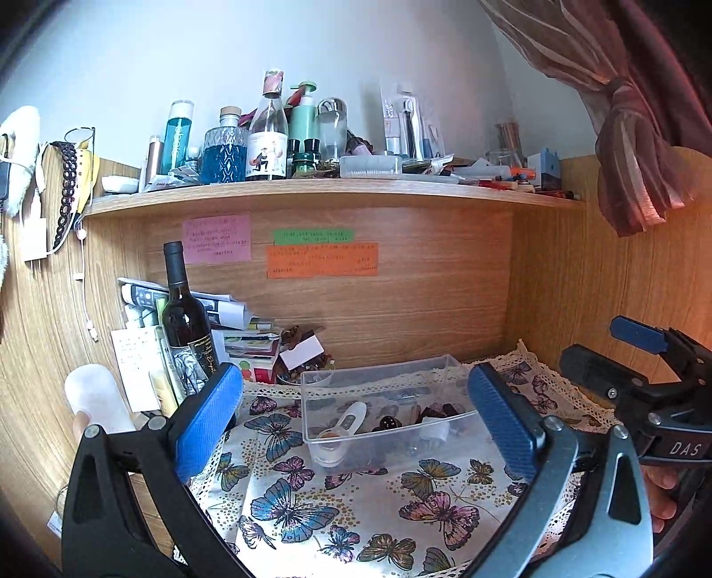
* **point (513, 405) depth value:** 7.4 cm.
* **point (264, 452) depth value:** 30.8 cm.
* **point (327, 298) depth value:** 51.4 cm.
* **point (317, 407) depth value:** 41.9 cm.
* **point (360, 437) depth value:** 26.4 cm.
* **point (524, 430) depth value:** 6.3 cm.
